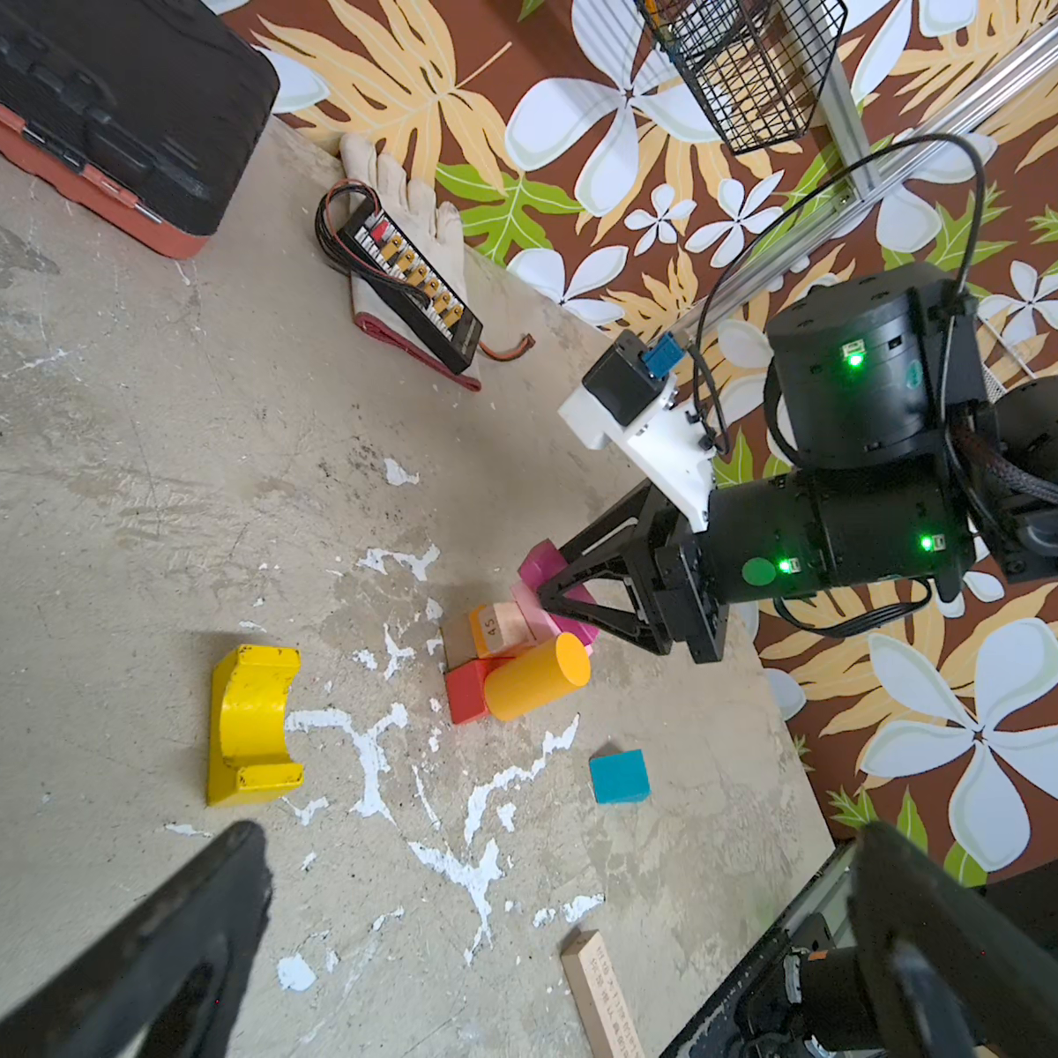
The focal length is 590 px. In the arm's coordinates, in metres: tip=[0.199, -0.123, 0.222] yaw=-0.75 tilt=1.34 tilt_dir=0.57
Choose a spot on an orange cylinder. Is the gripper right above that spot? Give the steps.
Orange cylinder: pixel (548, 670)
Spot straight below the gripper: (94, 1010)
Gap right in the picture ≈ 0.131 m
Gap up in the picture ≈ 0.143 m
Picture right, in the arm's axes = (cos(yaw), sin(yaw)) = (cos(-0.75), sin(-0.75)) = (0.732, -0.682)
Picture up, in the arm's axes = (-sin(yaw), cos(yaw)) = (0.682, 0.732)
Move = gap right · picture right + gap up · picture up = 0.131 · (0.732, -0.682) + 0.143 · (0.682, 0.732) = (0.193, 0.015) m
New position = tip + move = (0.199, -0.123) + (0.193, 0.015) = (0.392, -0.108) m
Distance to move = √(0.193² + 0.015²) = 0.194 m
Lined up (within 0.02 m)? 0.194 ≥ 0.02, so no
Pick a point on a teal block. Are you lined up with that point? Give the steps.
Teal block: pixel (619, 773)
Spot straight below the gripper: (94, 1010)
Gap right in the picture ≈ 0.275 m
Gap up in the picture ≈ 0.151 m
Picture right, in the arm's axes = (cos(yaw), sin(yaw)) = (cos(-0.75), sin(-0.75)) = (0.732, -0.682)
Picture up, in the arm's axes = (-sin(yaw), cos(yaw)) = (0.682, 0.732)
Move = gap right · picture right + gap up · picture up = 0.275 · (0.732, -0.682) + 0.151 · (0.682, 0.732) = (0.304, -0.077) m
New position = tip + move = (0.199, -0.123) + (0.304, -0.077) = (0.503, -0.200) m
Distance to move = √(0.304² + (-0.077)²) = 0.314 m
Lined up (within 0.02 m)? 0.314 ≥ 0.02, so no
